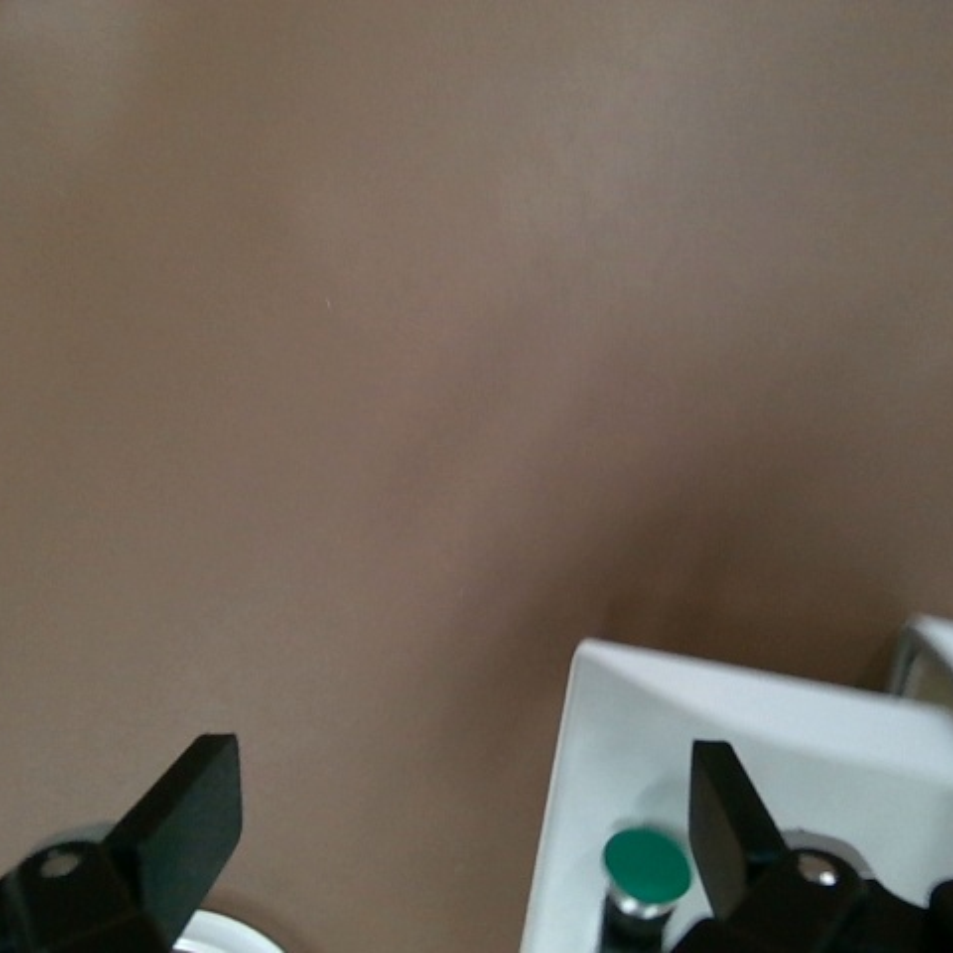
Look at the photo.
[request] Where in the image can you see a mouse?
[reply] I can't spot any mouse.
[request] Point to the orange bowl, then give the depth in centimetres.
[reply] I don't see an orange bowl.
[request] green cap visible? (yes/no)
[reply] yes
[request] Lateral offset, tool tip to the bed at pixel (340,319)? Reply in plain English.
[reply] I can't answer that: there isn't a bed in the photo.
